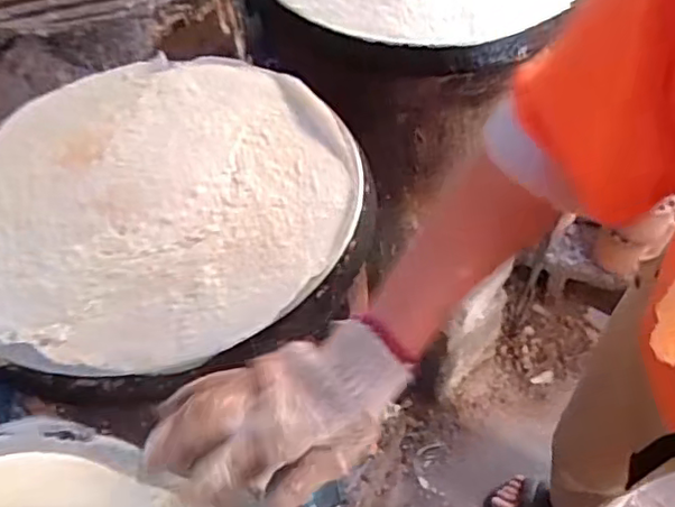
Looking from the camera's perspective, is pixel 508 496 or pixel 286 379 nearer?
pixel 286 379

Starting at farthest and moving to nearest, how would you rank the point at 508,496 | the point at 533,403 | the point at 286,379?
the point at 533,403, the point at 508,496, the point at 286,379

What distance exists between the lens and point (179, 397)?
0.45 metres

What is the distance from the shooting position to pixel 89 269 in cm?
54.9

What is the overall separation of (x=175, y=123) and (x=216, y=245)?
0.510 feet

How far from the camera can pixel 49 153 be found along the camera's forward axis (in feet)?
2.14

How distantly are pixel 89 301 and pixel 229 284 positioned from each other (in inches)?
4.23

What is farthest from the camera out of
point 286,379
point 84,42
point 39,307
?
point 84,42

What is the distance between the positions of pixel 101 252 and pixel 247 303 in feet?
0.43

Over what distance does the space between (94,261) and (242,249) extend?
118mm

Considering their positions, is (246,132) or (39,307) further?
(246,132)

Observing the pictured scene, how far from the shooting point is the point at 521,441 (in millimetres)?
1240

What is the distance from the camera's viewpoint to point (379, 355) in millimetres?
425

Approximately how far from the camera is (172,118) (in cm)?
65.9

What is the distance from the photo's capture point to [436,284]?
420mm

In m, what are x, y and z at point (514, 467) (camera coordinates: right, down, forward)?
(0.337, 0.408, 1.208)

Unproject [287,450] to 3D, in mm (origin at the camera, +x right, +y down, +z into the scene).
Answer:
(-30, 119, 392)

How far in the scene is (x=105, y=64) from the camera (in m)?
0.90

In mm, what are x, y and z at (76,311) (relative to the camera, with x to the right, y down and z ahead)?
(-198, 46, 520)

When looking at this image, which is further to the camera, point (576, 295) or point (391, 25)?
point (576, 295)

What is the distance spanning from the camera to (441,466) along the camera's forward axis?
48.28 inches

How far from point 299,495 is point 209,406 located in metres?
0.08

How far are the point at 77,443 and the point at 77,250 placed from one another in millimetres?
170
